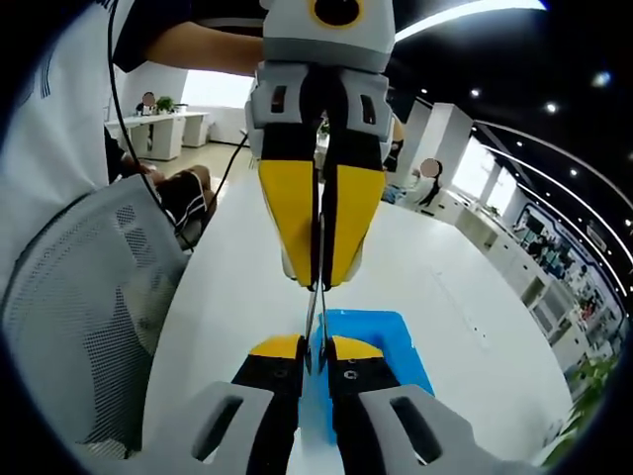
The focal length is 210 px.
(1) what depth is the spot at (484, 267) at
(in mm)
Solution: 712 millimetres, roughly.
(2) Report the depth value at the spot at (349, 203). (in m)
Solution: That's 0.076 metres.
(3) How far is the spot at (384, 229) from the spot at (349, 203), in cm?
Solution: Somewhere around 60.3 centimetres.
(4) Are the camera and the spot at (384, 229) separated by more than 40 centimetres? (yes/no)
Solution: Yes.
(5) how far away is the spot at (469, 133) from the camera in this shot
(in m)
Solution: 3.132 metres from the camera.
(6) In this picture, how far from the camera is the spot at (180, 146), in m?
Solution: About 2.656 metres from the camera.
